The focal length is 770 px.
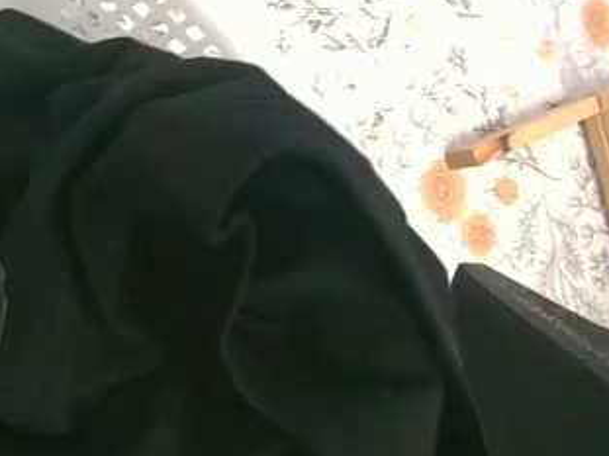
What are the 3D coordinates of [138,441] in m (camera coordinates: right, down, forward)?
(-0.047, 0.059, 0.213)

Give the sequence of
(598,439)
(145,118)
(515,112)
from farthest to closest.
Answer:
(515,112)
(145,118)
(598,439)

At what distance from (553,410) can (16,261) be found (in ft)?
0.480

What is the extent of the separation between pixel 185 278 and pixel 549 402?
12.7 cm

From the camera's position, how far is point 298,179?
0.718 ft

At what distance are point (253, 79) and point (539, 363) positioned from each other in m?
0.137

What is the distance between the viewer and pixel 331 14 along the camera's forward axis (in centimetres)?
45.0

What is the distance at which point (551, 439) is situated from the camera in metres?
0.109

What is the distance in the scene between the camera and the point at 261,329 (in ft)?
0.730

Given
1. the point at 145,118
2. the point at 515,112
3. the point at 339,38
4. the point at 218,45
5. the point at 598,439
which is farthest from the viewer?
the point at 515,112

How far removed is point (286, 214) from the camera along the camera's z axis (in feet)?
0.733

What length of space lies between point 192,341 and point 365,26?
29.6 cm

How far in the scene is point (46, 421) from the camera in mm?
208

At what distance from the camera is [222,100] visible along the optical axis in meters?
0.210

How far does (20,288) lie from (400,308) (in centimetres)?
10.5

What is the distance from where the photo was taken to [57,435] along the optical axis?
212mm

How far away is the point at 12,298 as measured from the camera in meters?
0.202

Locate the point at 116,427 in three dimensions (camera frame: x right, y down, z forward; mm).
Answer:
(-53, 56, 215)

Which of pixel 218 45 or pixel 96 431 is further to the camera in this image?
pixel 218 45

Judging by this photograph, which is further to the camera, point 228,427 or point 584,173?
point 584,173

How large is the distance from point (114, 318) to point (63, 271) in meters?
0.019

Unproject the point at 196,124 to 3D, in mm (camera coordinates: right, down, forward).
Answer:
(-29, -28, 205)

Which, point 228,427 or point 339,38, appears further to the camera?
point 339,38
